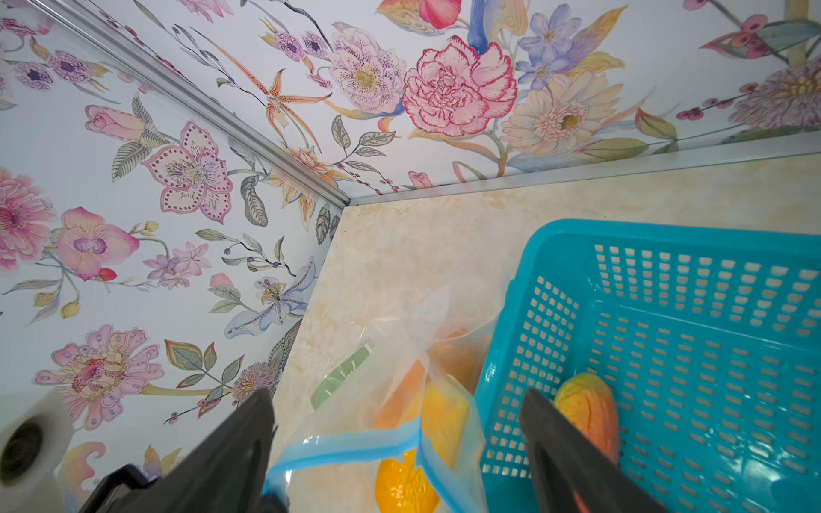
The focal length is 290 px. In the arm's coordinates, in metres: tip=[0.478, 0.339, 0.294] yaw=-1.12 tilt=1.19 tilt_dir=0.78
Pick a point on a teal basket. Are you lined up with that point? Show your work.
Teal basket: at (677, 311)
Spot straight below the gripper: (586, 443)
Offset right in the picture ≈ 0.104 m
Offset up in the picture ≈ 0.090 m
Picture right, in the arm's axes = (cos(yaw), sin(yaw)) = (cos(-1.12), sin(-1.12)) = (0.436, -0.900)
Picture up, in the arm's axes = (-sin(yaw), cos(yaw)) = (0.900, 0.436)
Move = offset right × picture right + offset up × picture up = 0.104 × (0.436, -0.900) + 0.090 × (0.900, 0.436) = (0.126, -0.054) m
Goal = tip + move = (0.478, 0.339) + (0.126, -0.054) = (0.604, 0.285) m
Length of the move = √(0.126² + (-0.054)²) = 0.137 m
Lined up (within 0.02 m)? 0.137 ≥ 0.02, so no
